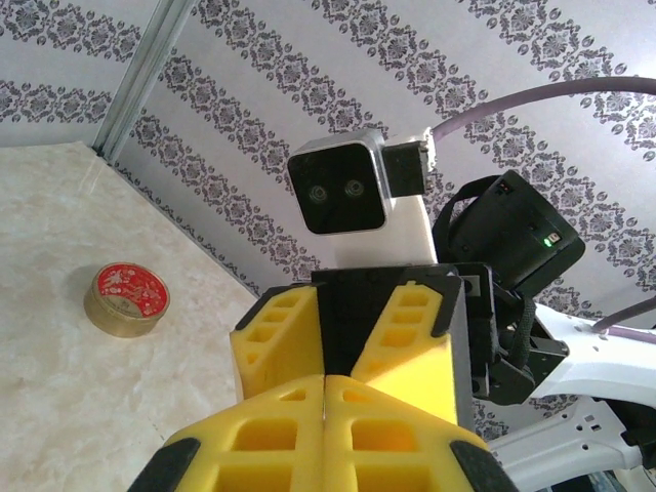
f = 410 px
**Can I get the width of the round red-lidded tin located at (126, 299)? Roughly is fine.**
Approx. 9 cm

**What depth does the camera see the round red-lidded tin located at (126, 299) at? Roughly is fine.**
Approx. 51 cm

